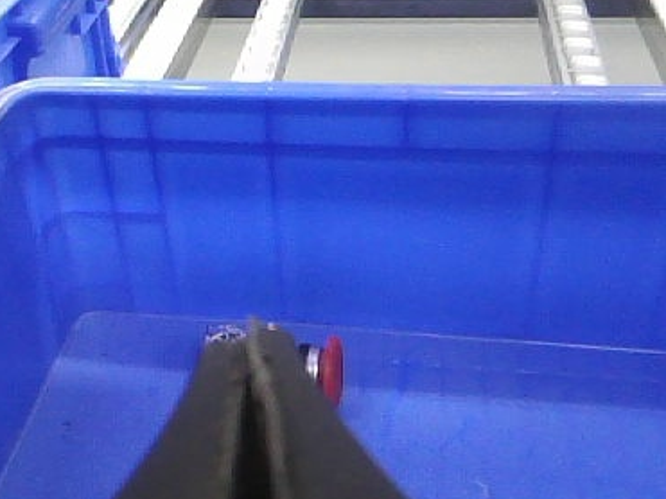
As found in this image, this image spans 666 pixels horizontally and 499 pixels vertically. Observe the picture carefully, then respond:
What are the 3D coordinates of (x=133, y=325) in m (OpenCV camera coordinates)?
(-0.121, 0.047, 0.535)

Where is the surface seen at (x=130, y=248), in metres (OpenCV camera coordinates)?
(-0.118, 0.000, 0.509)

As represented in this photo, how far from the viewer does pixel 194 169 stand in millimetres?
470

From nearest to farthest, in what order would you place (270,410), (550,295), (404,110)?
1. (270,410)
2. (404,110)
3. (550,295)

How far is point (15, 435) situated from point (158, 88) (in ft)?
0.65

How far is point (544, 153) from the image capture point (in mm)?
445

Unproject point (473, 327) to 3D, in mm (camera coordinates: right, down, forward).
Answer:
(78, 43, 521)

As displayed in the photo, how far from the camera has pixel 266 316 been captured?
53.2cm

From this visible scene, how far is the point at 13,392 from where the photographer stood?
0.46 meters

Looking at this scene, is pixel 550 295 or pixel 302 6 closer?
pixel 550 295

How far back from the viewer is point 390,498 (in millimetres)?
80

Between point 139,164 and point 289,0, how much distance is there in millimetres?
557

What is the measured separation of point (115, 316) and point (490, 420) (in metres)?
0.23

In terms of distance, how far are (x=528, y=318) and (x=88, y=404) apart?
0.25 meters

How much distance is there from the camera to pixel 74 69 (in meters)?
0.68

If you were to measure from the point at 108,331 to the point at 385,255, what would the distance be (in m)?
0.17

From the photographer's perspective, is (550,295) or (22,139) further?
(550,295)

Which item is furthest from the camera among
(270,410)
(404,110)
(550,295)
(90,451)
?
(550,295)

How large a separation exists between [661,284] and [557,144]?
103 millimetres

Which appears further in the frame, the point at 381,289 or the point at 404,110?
the point at 381,289

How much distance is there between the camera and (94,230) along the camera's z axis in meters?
0.50

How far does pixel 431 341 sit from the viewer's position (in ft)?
1.72

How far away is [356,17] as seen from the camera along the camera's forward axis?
3.548 ft
